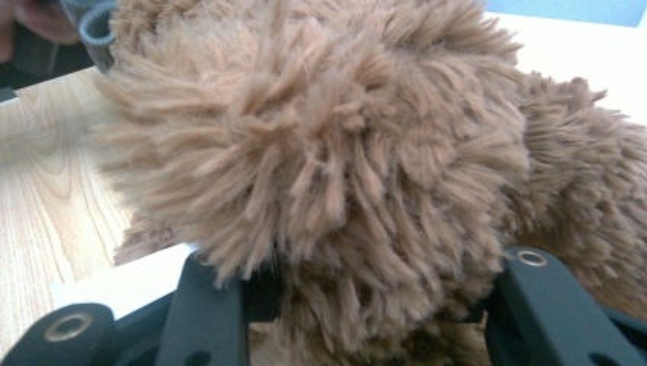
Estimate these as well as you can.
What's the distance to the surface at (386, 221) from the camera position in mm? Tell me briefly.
Roughly 65 mm from the viewpoint.
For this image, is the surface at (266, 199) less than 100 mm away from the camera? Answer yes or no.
yes
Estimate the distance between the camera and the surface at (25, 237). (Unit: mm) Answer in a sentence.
It's 204 mm away.
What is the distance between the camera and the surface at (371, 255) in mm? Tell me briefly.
Somewhere near 65 mm.
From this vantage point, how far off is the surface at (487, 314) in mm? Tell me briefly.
About 74 mm.
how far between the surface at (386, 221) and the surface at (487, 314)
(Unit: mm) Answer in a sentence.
That's roughly 34 mm.
